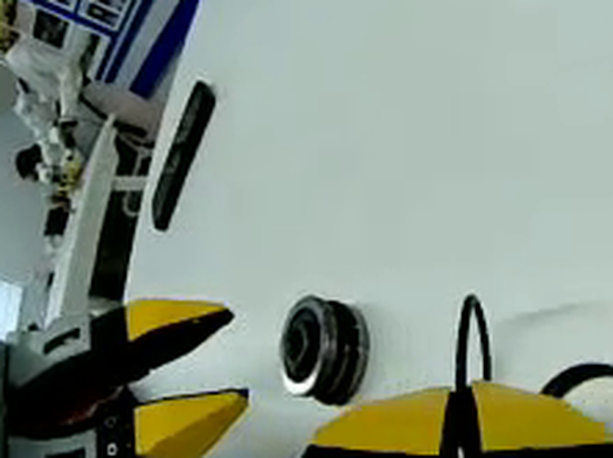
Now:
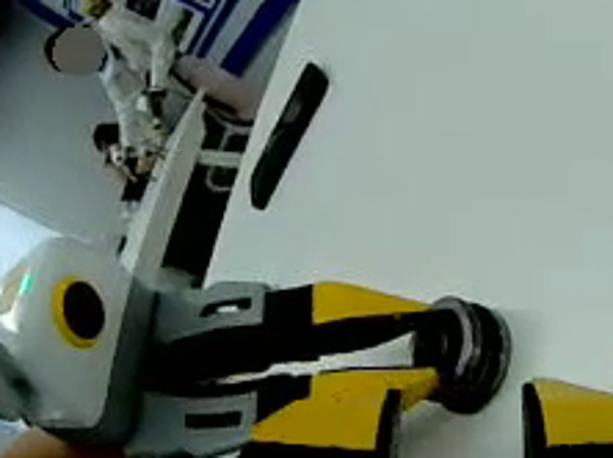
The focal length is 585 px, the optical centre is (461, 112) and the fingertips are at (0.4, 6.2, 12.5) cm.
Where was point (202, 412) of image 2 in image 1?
[58, 451]
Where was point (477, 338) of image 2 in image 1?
[333, 334]
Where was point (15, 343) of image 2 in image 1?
out of view
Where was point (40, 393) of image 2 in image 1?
out of view
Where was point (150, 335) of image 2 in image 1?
[6, 381]
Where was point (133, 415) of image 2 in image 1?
out of view
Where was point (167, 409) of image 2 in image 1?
[29, 452]
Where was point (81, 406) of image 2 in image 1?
out of view
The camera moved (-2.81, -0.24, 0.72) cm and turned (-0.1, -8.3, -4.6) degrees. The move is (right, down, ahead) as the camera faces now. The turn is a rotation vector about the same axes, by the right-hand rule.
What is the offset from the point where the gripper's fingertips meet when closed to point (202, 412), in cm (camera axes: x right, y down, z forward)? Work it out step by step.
Same point in image 1: (58, 451)
Lens distortion: too large to triangulate
Depth by eye ≈ 18.8 cm
Right of the camera ≈ -10.0 cm
Down from the camera ≈ 11.6 cm
Offset = (right, down, depth) − fingertips = (-10.0, 11.6, 18.8) − (0.4, 6.2, 12.5) = (-10.4, 5.4, 6.3) cm
Between the fingers? no
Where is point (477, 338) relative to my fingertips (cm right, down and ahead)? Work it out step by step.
Same point in image 1: (333, 334)
Lens distortion: too large to triangulate
Depth by eye ≈ 19.5 cm
Right of the camera ≈ 0.6 cm
Down from the camera ≈ 8.0 cm
Offset = (right, down, depth) − fingertips = (0.6, 8.0, 19.5) − (0.4, 6.2, 12.5) = (0.2, 1.8, 7.0) cm
Between the fingers? no
